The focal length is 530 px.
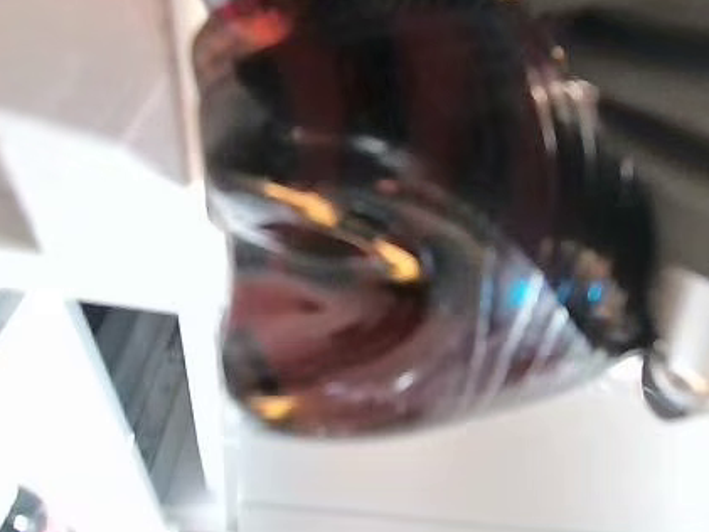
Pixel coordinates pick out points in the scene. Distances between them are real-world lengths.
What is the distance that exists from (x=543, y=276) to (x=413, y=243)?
0.77 inches

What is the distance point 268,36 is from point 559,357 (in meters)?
0.063

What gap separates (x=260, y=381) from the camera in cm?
8.0

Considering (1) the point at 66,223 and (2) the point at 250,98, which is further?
(1) the point at 66,223

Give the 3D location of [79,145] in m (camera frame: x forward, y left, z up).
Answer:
(0.131, 0.062, 0.027)

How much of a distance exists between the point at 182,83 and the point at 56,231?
64 millimetres

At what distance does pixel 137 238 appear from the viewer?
0.498 feet

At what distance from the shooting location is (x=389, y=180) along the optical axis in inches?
2.82

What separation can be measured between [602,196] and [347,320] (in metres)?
0.041

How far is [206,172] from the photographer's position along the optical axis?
7.9 cm

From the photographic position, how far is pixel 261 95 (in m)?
0.075

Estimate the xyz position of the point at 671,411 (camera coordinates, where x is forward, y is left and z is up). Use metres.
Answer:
(0.079, -0.052, -0.024)

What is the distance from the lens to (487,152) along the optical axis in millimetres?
72

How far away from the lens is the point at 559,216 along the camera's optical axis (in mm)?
72

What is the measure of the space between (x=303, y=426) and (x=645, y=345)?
0.178 feet

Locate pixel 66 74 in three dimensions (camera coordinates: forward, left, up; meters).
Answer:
(0.118, 0.058, 0.039)

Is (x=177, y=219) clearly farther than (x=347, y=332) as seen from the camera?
Yes

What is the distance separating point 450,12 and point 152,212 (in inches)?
3.83

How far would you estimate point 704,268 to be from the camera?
2.38 inches

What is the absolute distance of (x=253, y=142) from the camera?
75 millimetres

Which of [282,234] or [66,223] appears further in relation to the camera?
[66,223]
